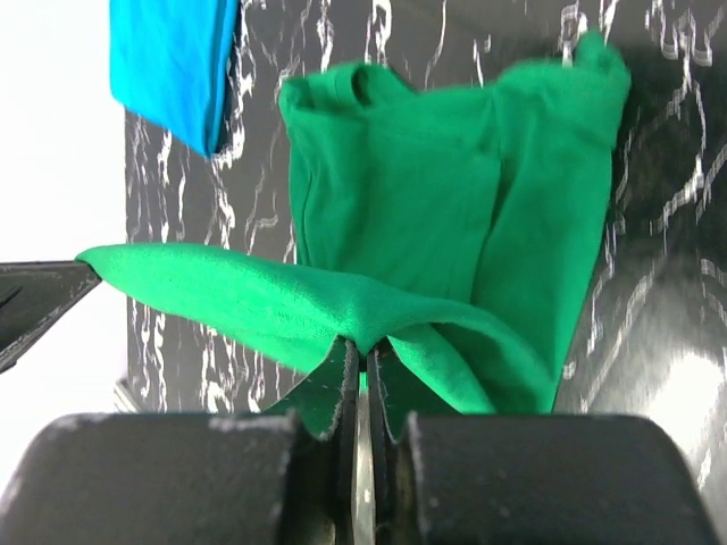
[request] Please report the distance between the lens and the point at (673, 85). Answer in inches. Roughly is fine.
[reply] 8in, roughly.
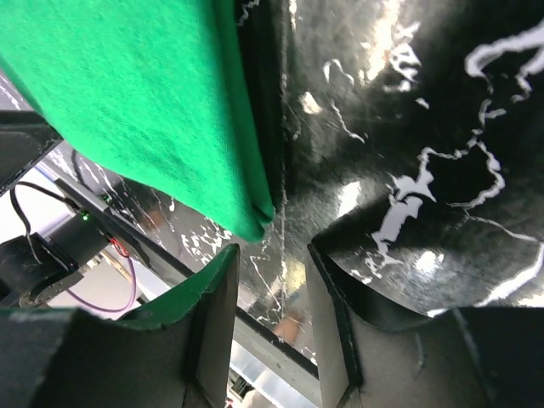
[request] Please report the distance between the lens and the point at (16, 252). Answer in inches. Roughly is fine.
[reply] 16in, roughly.
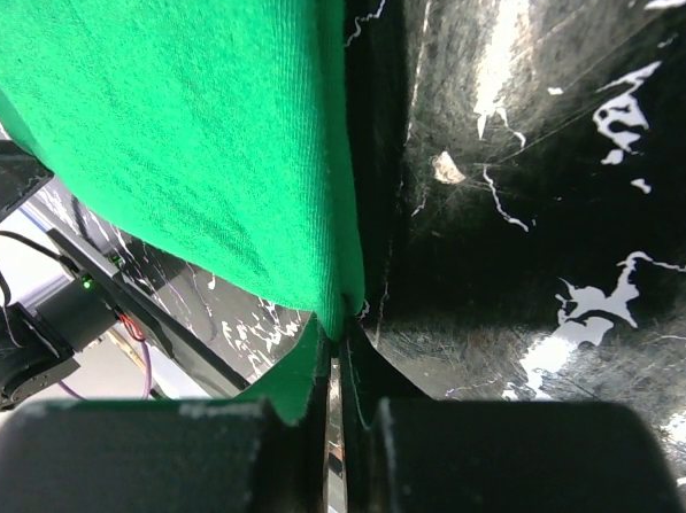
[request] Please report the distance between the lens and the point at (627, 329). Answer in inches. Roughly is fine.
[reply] 3in, roughly.
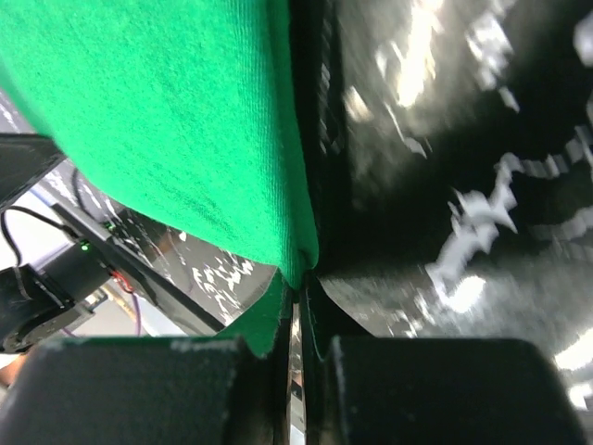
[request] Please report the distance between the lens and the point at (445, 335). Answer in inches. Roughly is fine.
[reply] 5in, roughly.
